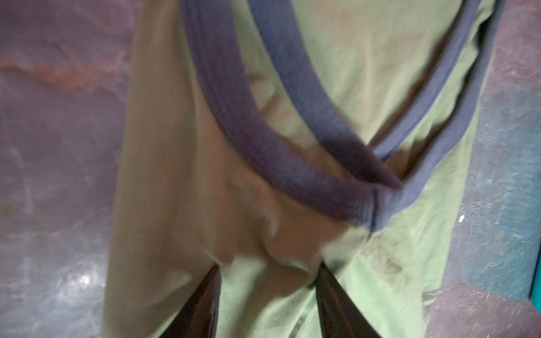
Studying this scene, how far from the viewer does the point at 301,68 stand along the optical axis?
89 mm

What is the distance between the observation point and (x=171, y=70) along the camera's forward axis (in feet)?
0.252

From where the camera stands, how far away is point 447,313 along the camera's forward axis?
0.210 meters

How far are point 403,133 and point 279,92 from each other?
8.4cm

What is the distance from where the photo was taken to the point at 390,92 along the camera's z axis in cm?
11.1

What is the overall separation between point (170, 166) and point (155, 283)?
0.049 meters

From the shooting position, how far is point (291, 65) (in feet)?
0.291

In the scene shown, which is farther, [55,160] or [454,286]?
[454,286]

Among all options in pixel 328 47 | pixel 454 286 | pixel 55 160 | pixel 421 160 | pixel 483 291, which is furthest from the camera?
pixel 483 291

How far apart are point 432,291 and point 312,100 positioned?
0.712 ft

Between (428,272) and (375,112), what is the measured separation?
154 millimetres

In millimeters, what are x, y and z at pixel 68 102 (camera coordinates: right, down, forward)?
(-71, -22, 67)

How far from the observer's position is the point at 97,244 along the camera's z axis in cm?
7.7

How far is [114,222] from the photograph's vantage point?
0.077m

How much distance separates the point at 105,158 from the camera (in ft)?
0.242

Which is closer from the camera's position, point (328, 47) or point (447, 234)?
point (328, 47)

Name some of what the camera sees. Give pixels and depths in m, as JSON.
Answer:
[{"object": "green cloth", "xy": [176, 146], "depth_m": 0.082}]

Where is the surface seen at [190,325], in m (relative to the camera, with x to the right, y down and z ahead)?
(-0.025, 0.048, 0.061)
